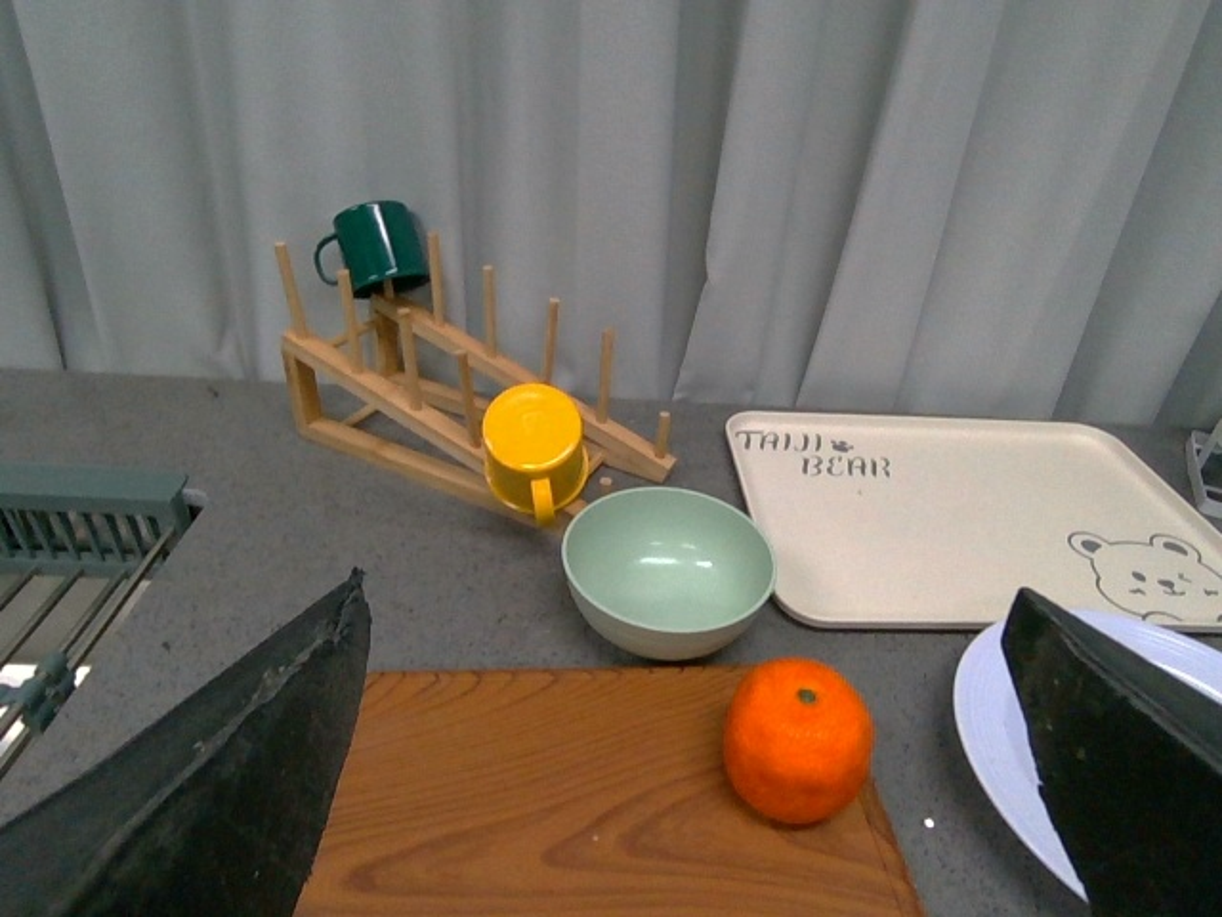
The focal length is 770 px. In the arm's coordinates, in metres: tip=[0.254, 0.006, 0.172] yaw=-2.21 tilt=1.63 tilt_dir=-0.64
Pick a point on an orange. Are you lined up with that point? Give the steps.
Orange: pixel (797, 738)
Spot straight below the gripper: below the picture
Gap right in the picture: about 0.083 m
Gap up in the picture: about 0.177 m
Picture right, in the arm's axes = (cos(yaw), sin(yaw)) = (cos(-2.21), sin(-2.21)) = (-0.597, -0.803)
Picture up, in the arm's axes = (-sin(yaw), cos(yaw)) = (0.803, -0.597)
Move = gap right * picture right + gap up * picture up = 0.083 * (-0.597, -0.803) + 0.177 * (0.803, -0.597) = (0.093, -0.172) m
New position = tip + move = (0.254, 0.006) + (0.093, -0.172) = (0.347, -0.166) m
Length of the move = sqrt(0.093^2 + (-0.172)^2) = 0.196 m
Lined up (within 0.02 m)? 0.196 >= 0.02, so no
